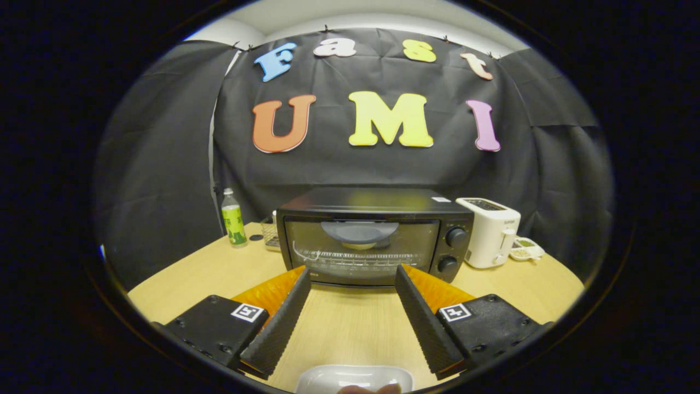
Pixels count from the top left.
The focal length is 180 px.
Is it the case that the point at (331, 284) lies farther from the camera than the black toaster oven at (374, 235)?
Yep
What distance is there between the bottle at (233, 218) and the black toaster oven at (374, 235)? I need it in cm.
40.2 centimetres
The white toaster at (489, 232) vs the point at (215, 239), which is nearer the lens?
The white toaster at (489, 232)
